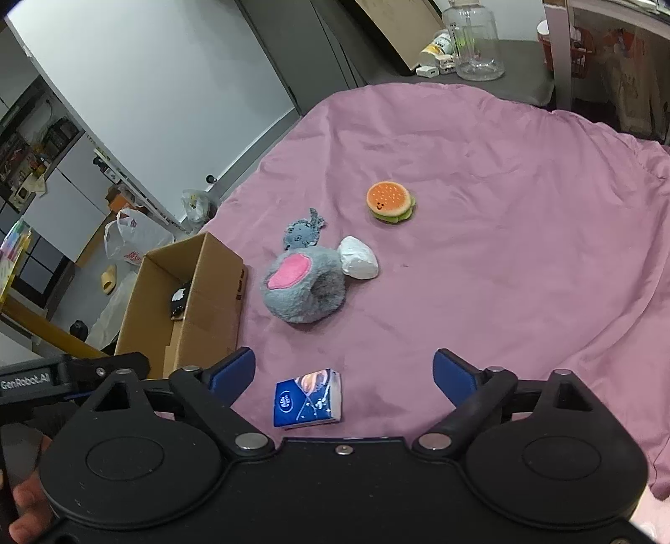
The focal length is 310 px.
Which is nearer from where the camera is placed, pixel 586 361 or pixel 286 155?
pixel 586 361

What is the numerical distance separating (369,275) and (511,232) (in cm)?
17.3

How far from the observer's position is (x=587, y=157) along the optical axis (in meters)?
0.311

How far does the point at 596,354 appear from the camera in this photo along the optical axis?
0.201 metres

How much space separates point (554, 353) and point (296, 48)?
160.0cm

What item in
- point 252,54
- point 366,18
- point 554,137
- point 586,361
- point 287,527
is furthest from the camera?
point 252,54

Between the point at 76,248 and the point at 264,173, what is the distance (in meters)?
2.411

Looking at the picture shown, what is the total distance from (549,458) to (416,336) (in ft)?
0.853

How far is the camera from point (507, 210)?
0.336 metres

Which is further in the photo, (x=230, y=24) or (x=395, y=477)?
(x=230, y=24)

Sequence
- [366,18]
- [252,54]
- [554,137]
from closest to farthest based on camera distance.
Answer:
[554,137] → [366,18] → [252,54]

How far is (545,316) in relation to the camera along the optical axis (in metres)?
0.256

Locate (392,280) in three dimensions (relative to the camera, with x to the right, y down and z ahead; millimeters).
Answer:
(53, 6, 347)

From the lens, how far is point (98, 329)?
1.348m

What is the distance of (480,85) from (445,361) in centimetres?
68.2

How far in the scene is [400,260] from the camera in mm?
358

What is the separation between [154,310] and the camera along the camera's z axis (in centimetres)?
42.8

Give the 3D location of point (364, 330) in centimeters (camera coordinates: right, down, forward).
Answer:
(2.1, 5.8, 32.9)

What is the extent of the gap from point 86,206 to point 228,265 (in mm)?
2419

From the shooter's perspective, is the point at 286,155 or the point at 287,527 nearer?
the point at 287,527

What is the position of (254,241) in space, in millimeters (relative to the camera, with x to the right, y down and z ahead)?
(-145, -55, 485)

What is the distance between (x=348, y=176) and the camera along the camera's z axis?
1.548ft

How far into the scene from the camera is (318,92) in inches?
56.84
